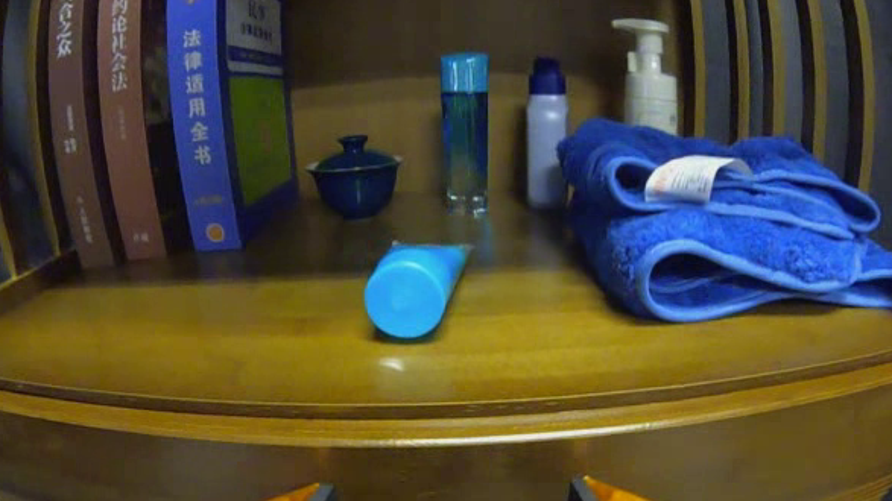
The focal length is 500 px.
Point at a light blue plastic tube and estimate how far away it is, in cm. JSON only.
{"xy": [414, 287], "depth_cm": 18.2}
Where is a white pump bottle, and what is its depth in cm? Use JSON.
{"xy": [648, 79], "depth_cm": 33.6}
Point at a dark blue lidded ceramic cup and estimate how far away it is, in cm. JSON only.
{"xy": [354, 175], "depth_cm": 34.5}
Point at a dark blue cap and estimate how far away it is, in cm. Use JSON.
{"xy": [547, 79], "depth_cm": 34.2}
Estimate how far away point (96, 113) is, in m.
0.254
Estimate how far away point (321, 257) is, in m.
0.294
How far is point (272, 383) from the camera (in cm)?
16.7
